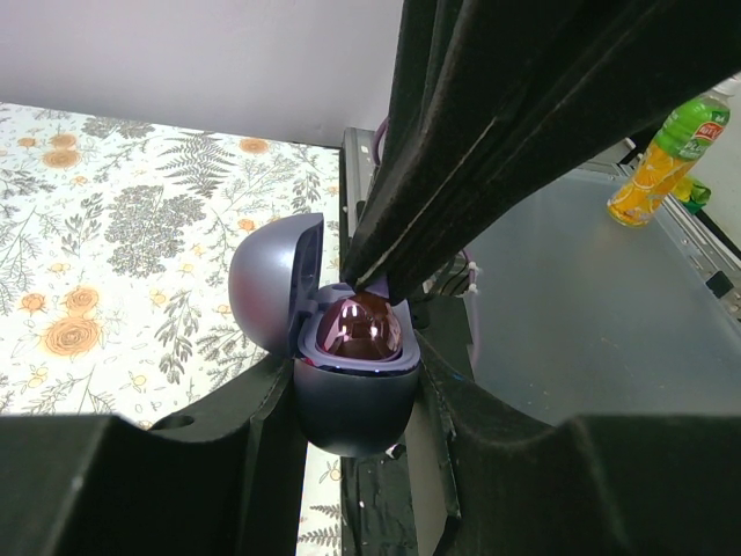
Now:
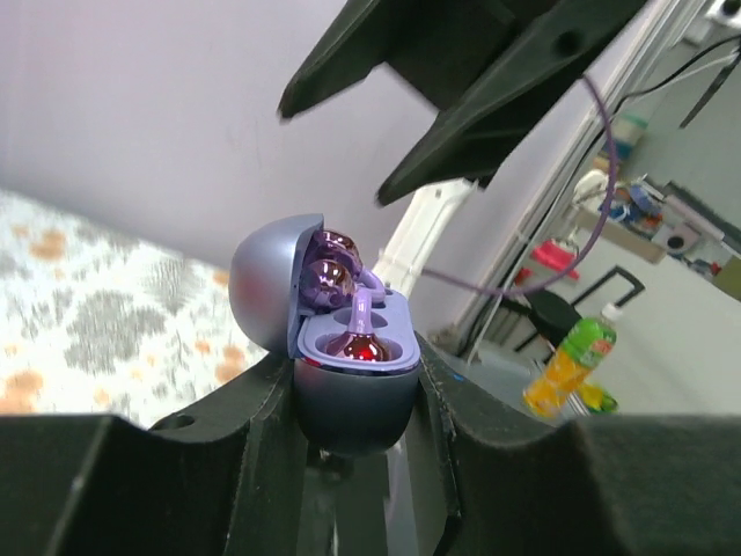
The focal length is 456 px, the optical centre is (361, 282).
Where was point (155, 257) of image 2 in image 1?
[175, 140]
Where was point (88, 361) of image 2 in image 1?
[135, 265]
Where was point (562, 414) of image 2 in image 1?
[655, 218]
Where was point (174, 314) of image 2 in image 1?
[210, 197]
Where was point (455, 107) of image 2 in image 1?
moved
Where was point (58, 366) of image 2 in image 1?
[108, 276]
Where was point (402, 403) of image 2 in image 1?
on the gripper
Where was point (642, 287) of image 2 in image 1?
out of view
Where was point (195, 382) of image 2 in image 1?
hidden
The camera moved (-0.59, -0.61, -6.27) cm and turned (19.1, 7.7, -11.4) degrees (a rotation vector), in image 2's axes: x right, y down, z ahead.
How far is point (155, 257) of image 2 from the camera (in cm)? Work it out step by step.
In image 1: (175, 140)
Lens distortion: small
Without the rotation = (175, 140) rotated by (-19.1, -7.7, 11.4) degrees = (130, 252)
Disparity in x = 130 - 155 = -25 px
Pixels from centre = 130 - 361 = -231 px
Depth = (focal length · move right - pixels from centre · move ahead) / disparity = (456 · (-0.59) - (-231) · (-6.27)) / (-25) = (-269.04 - 1448.37) / (-25) = -1717.41 / (-25) = 68.7 cm
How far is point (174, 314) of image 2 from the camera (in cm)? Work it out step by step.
In image 1: (210, 197)
Lens distortion: small
Without the rotation = (210, 197) rotated by (-19.1, -7.7, 11.4) degrees = (147, 314)
Disparity in x = 147 - 174 = -27 px
Pixels from centre = 147 - 361 = -214 px
Depth = (focal length · move right - pixels from centre · move ahead) / disparity = (456 · (-0.59) - (-214) · (-6.27)) / (-27) = (-269.04 - 1341.78) / (-27) = -1610.82 / (-27) = 59.7 cm
